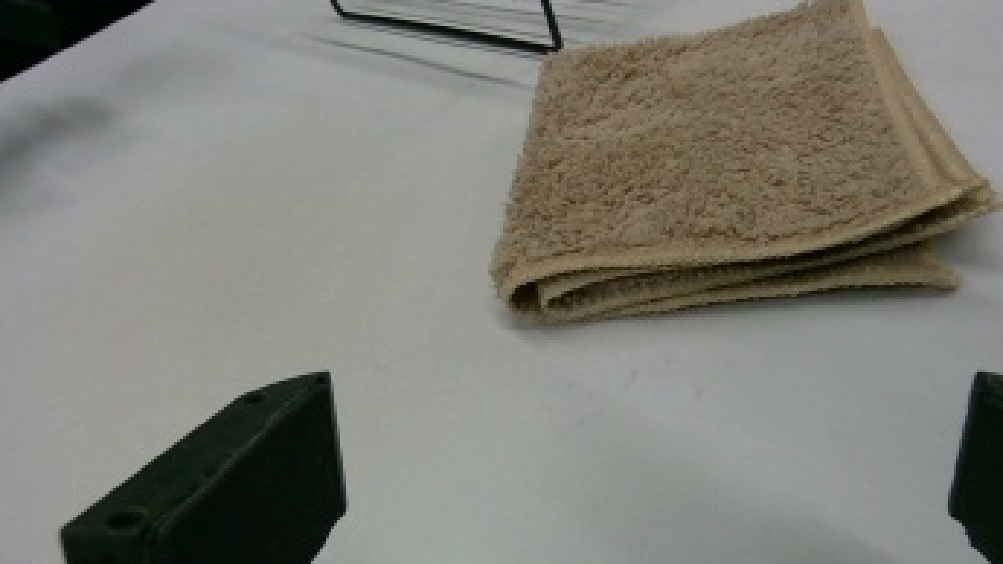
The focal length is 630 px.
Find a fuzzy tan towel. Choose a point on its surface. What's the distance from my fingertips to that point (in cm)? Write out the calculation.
Where the fingertips would meet: at (636, 385), depth ≈ 11.2 cm
Fuzzy tan towel: at (742, 167), depth ≈ 18.5 cm
Forward = object depth - fingertip depth = 18.5 - 11.2 = 7.3 cm
Right of the fingertips ≈ 3.7 cm
Down from the fingertips ≈ -6.0 cm
Straight-line distance = √(forward² + right² + down²) = √(7.3² + 3.7² + (-6.0)²) = 10.1 cm
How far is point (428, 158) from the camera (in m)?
0.267
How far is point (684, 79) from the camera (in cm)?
22.3
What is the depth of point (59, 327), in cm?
25.8
